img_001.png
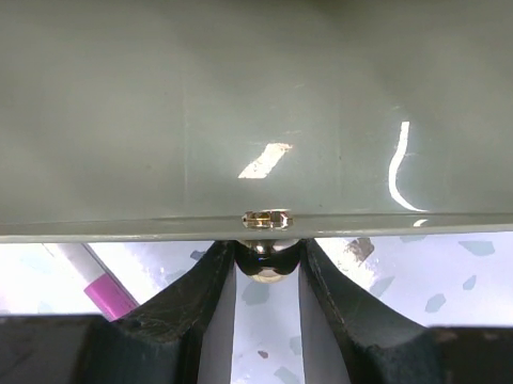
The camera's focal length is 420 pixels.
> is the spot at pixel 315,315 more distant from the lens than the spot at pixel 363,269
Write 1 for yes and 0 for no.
0
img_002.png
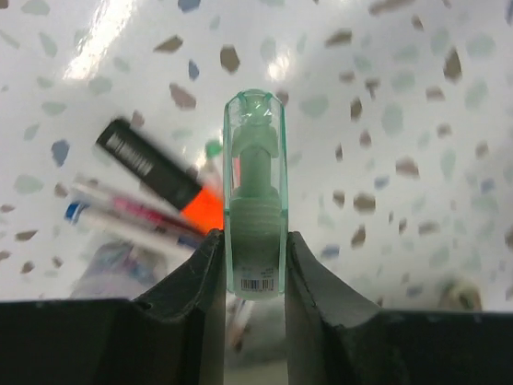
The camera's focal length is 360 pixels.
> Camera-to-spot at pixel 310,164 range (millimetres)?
262 millimetres
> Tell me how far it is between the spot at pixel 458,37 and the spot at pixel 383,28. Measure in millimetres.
50 millimetres
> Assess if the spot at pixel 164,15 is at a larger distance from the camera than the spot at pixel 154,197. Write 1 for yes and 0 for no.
0
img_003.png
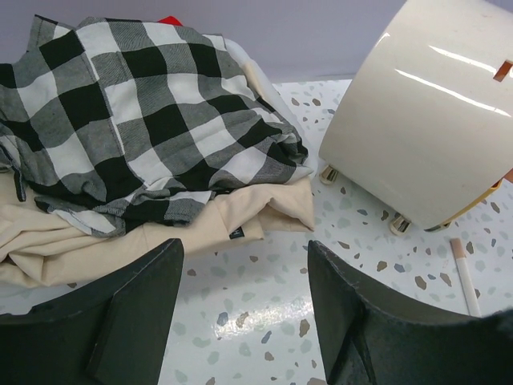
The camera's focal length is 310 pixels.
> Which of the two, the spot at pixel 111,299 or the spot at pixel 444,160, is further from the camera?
the spot at pixel 444,160
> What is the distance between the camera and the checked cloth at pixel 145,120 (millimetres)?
327 millimetres
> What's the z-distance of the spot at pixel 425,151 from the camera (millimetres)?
306 millimetres
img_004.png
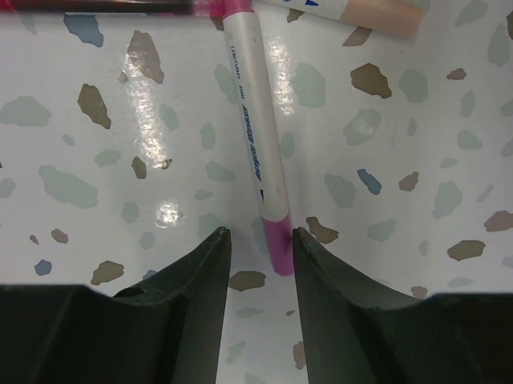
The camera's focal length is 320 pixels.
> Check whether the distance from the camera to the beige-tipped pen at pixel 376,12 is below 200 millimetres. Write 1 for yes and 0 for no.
1
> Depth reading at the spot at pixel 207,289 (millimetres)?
93 millimetres
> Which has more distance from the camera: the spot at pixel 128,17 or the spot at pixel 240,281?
the spot at pixel 240,281
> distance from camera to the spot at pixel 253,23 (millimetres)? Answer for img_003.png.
499 millimetres
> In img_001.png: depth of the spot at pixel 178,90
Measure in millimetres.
193 millimetres
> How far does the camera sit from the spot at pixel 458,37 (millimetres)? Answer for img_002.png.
230 millimetres
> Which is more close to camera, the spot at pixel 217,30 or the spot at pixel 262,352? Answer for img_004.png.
the spot at pixel 217,30
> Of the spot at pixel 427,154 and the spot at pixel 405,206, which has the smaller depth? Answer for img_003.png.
the spot at pixel 427,154
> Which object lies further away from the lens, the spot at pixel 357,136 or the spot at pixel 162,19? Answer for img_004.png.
the spot at pixel 357,136
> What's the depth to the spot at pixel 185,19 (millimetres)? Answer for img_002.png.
218 millimetres
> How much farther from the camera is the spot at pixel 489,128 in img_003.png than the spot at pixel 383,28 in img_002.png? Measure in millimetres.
46 millimetres
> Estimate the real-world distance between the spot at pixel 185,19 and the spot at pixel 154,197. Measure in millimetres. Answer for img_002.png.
123 millimetres
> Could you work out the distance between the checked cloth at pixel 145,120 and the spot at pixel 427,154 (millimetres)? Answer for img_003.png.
289 millimetres
